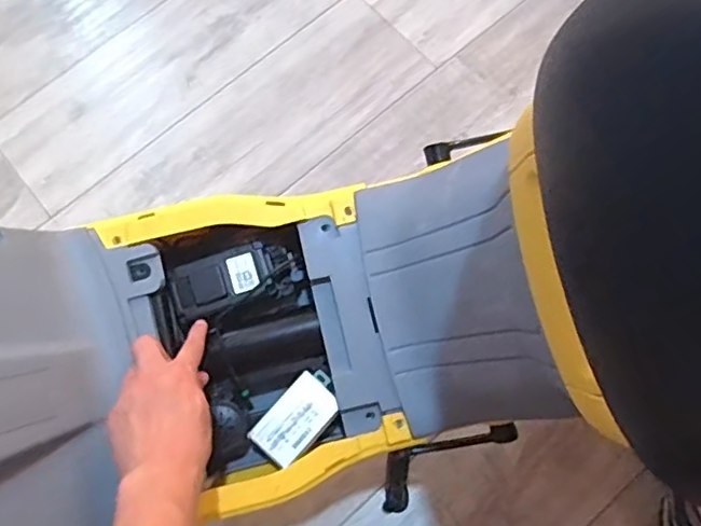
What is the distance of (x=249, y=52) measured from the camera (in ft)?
3.11

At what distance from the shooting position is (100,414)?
52.3 centimetres

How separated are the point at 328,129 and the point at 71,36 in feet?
1.46

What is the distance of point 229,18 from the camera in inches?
38.24

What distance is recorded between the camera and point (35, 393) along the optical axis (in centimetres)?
48.6

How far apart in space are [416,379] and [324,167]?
1.427 ft

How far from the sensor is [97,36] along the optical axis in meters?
0.99

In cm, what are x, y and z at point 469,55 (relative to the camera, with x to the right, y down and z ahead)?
(18.4, -32.0, 96.6)

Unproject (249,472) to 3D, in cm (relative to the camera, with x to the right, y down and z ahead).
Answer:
(-10.1, 21.1, 63.0)

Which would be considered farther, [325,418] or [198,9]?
[198,9]

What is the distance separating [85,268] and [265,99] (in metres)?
0.44

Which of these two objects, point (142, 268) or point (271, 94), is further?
point (271, 94)

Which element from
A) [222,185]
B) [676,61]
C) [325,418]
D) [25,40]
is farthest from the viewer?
[25,40]

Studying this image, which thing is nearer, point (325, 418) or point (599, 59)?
point (599, 59)

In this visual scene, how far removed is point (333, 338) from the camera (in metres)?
0.59

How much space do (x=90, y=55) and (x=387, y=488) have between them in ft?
2.57

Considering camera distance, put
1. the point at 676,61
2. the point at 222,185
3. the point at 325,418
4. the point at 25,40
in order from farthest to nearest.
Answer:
the point at 25,40, the point at 222,185, the point at 325,418, the point at 676,61

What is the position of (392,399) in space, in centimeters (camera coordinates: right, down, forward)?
(3.8, 12.4, 56.9)

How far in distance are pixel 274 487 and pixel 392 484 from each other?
23.5 centimetres

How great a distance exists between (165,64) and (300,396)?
2.027 ft

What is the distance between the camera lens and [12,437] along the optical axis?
1.520ft

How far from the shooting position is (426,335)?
549 millimetres

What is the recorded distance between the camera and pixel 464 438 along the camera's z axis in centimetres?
60.3
